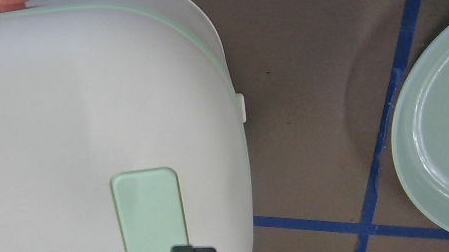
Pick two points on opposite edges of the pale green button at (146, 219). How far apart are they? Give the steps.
Actual size ≈ 2.5 cm
Opposite edges: (119, 224), (183, 214)
Apparent size = √((183 − 119)² + (224 − 214)²) = 65 px
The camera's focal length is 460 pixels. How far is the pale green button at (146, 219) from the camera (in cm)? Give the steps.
Distance from the camera = focal length × actual size ÷ apparent size = 460 × 2.5 ÷ 65 = 17.7 cm
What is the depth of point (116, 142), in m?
0.170
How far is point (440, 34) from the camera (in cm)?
30.1
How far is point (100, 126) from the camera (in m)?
0.169
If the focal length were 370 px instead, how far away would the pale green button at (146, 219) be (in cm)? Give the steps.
Distance from the camera = focal length × actual size ÷ apparent size = 370 × 2.5 ÷ 65 = 14.2 cm
